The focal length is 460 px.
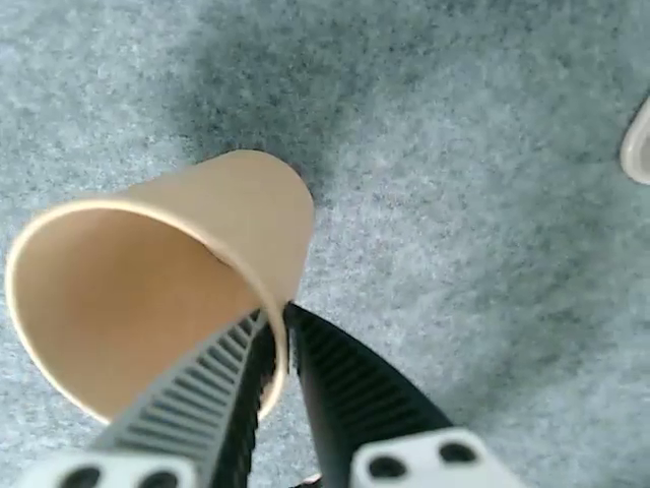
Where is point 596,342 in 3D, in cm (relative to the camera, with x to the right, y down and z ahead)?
(15.1, 5.7, 24.9)

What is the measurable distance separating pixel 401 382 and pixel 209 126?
12.9 centimetres

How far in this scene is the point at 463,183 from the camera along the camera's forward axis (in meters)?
0.20

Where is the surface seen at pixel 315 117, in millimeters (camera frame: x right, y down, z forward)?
(0, -47, 182)

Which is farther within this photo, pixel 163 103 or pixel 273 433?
pixel 273 433

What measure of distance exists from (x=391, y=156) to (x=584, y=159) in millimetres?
81

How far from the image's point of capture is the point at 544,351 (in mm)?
251

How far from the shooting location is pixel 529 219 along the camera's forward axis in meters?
0.21

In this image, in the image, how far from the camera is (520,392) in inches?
10.48

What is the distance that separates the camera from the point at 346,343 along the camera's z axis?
11.0 centimetres

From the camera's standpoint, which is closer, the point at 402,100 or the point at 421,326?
the point at 402,100

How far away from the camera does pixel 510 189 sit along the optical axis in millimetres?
201

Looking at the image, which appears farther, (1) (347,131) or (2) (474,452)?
(1) (347,131)

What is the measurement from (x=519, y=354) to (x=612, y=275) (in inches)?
2.43

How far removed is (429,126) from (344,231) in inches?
2.27

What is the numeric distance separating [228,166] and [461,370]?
6.83 inches

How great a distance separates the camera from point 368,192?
7.89 inches

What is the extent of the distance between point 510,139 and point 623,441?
23.4 cm

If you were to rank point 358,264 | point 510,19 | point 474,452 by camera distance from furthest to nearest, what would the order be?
point 358,264
point 510,19
point 474,452

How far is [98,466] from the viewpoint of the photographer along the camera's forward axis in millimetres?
73

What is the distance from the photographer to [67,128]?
0.600 ft

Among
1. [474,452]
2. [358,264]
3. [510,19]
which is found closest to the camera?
[474,452]

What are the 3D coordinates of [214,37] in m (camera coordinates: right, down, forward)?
(-0.036, -0.072, 0.167)
